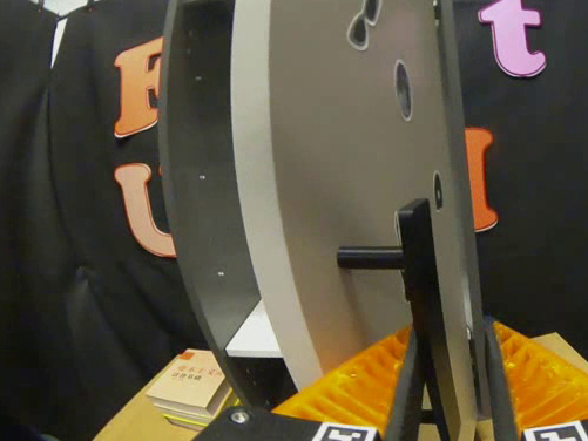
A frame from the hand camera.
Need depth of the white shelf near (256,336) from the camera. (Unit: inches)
22.0 inches.
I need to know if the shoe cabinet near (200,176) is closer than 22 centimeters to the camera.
No.
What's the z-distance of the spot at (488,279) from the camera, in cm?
98.6 centimeters.
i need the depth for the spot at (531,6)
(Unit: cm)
76.0 centimeters.
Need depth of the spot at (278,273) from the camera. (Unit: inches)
4.8 inches.
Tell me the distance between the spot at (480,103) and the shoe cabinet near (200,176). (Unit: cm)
75.8 centimeters.
